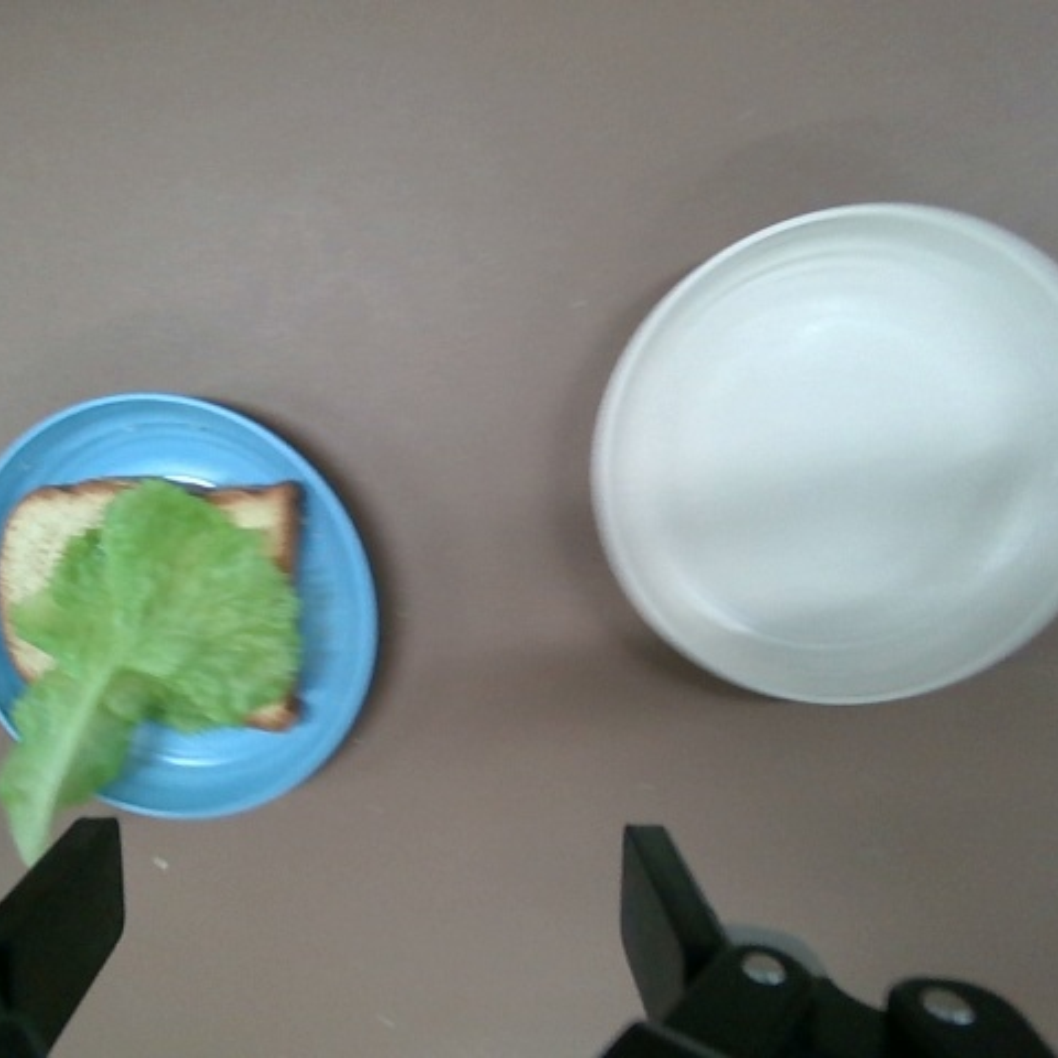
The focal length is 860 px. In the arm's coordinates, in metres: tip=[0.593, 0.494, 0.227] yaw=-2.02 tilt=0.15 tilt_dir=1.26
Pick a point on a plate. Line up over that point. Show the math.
Plate: pixel (865, 424)
Spot straight below the gripper: (484, 595)
Error right in the picture: about 0.158 m
Error up in the picture: about 0.075 m
Picture right, in the arm's axes = (cos(yaw), sin(yaw)) = (cos(-2.02), sin(-2.02)) = (-0.434, -0.901)
Picture up, in the arm's axes = (-sin(yaw), cos(yaw)) = (0.901, -0.434)
Move = error right * picture right + error up * picture up = 0.158 * (-0.434, -0.901) + 0.075 * (0.901, -0.434) = (-0.001, -0.175) m
New position = tip + move = (0.593, 0.494) + (-0.001, -0.175) = (0.592, 0.319) m
Distance to move = sqrt((-0.001)^2 + (-0.175)^2) = 0.175 m
Lined up to begin with (within 0.02 m)? 0.175 >= 0.02, so no
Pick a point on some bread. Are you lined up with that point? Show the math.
Bread: pixel (58, 512)
Spot straight below the gripper: (484, 595)
Error right in the picture: about -0.188 m
Error up in the picture: about 0.040 m
Picture right, in the arm's axes = (cos(yaw), sin(yaw)) = (cos(-2.02), sin(-2.02)) = (-0.434, -0.901)
Picture up, in the arm's axes = (-sin(yaw), cos(yaw)) = (0.901, -0.434)
Move = error right * picture right + error up * picture up = -0.188 * (-0.434, -0.901) + 0.040 * (0.901, -0.434) = (0.118, 0.152) m
New position = tip + move = (0.593, 0.494) + (0.118, 0.152) = (0.711, 0.646) m
Distance to move = sqrt(0.118^2 + 0.152^2) = 0.192 m
Lined up (within 0.02 m)? 0.192 >= 0.02, so no
